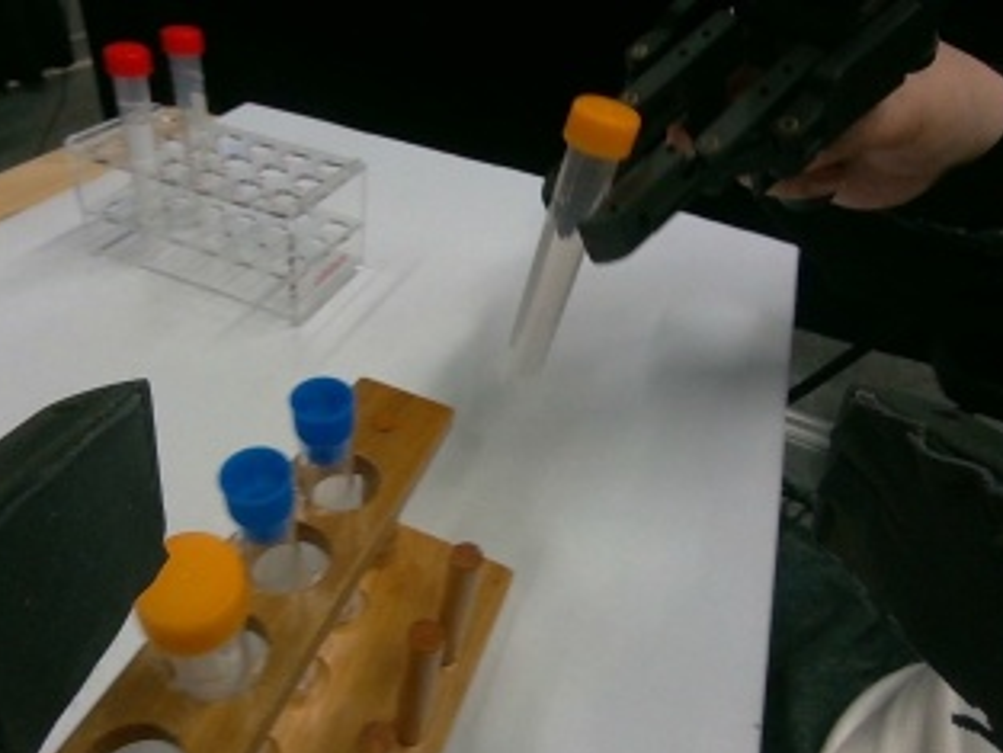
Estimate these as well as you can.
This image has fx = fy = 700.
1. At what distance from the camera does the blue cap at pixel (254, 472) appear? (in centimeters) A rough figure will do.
About 16cm
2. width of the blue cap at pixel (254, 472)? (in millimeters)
About 14mm
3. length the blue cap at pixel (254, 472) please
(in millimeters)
About 21mm
